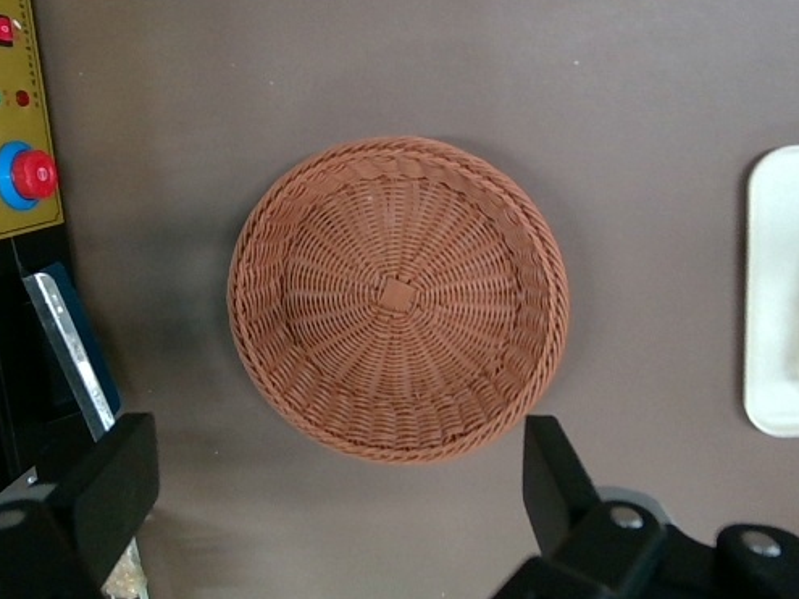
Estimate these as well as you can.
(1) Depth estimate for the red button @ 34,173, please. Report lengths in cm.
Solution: 52.6cm
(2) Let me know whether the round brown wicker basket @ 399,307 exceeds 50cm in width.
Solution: Nope
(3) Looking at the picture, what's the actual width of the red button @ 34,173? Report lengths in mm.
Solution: 39mm
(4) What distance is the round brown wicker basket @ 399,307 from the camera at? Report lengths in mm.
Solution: 574mm
